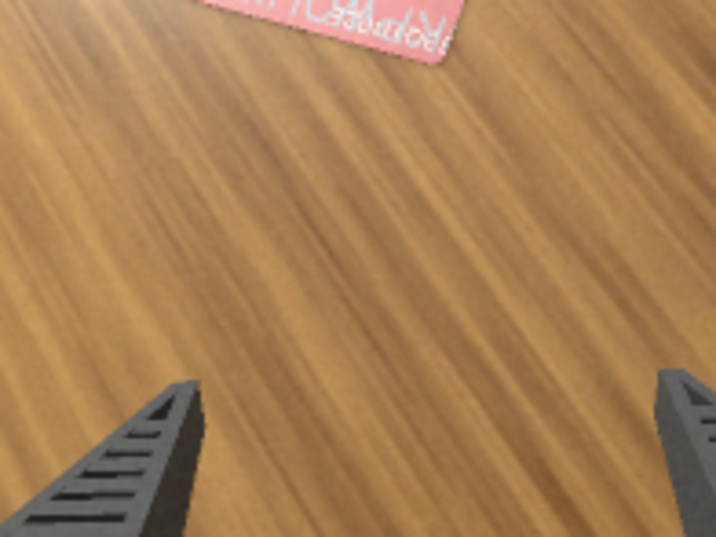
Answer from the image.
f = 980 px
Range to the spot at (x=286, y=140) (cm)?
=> 27.1 centimeters
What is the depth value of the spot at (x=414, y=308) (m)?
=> 0.255 meters
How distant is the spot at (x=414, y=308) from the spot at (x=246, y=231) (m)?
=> 0.051 meters
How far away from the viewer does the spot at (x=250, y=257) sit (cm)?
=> 26.7 centimeters
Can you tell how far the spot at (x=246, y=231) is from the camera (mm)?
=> 268 millimeters
